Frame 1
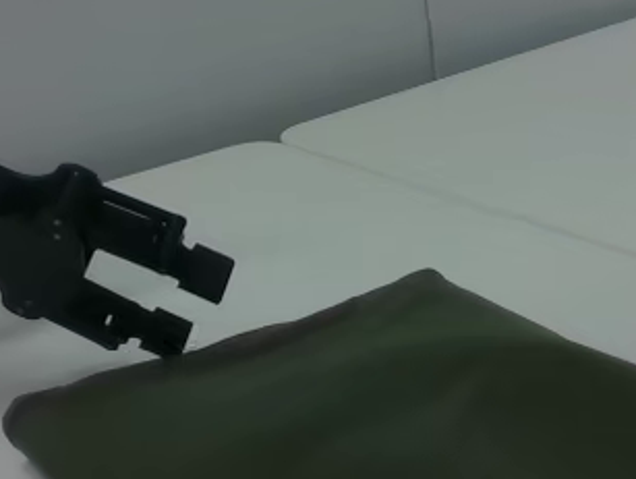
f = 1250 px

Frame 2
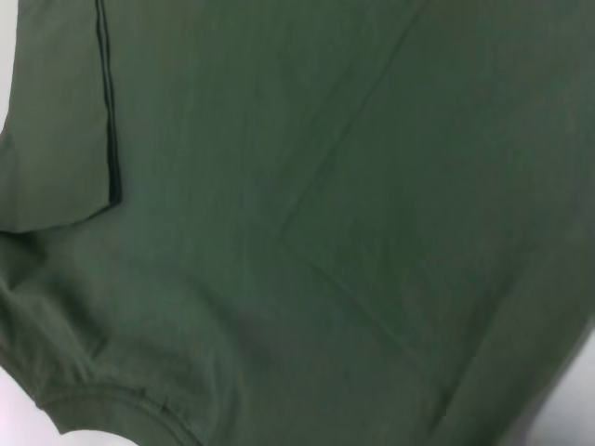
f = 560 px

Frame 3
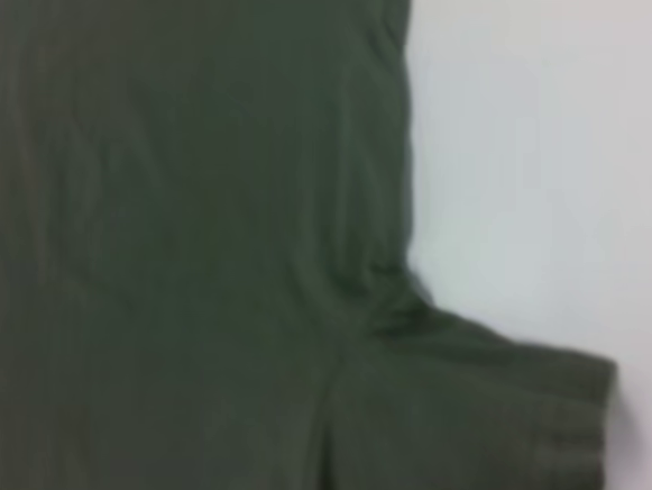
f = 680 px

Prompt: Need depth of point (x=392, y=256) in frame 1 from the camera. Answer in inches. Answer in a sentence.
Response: From where the picture was taken, point (x=392, y=256) in frame 1 is about 25.6 inches away.

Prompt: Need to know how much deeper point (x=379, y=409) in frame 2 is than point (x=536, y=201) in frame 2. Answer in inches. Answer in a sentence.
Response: Taking point (x=536, y=201) in frame 2 as the reference, point (x=379, y=409) in frame 2 is farther away by 1.3 inches.

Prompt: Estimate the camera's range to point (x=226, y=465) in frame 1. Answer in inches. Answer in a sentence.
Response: The camera sees point (x=226, y=465) in frame 1 at a depth of 18.3 inches.

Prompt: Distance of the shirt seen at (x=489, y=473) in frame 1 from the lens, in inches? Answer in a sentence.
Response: Seen from the camera, the shirt seen at (x=489, y=473) in frame 1 lies at a depth of 17.4 inches.

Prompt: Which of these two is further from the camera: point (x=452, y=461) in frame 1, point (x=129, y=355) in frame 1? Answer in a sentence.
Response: Given point (x=452, y=461) in frame 1 and point (x=129, y=355) in frame 1, the farther one from the lens is point (x=129, y=355) in frame 1.

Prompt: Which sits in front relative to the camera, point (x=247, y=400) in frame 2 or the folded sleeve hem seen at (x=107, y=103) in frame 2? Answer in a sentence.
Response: Between point (x=247, y=400) in frame 2 and the folded sleeve hem seen at (x=107, y=103) in frame 2, the one that comes first in depth is point (x=247, y=400) in frame 2.

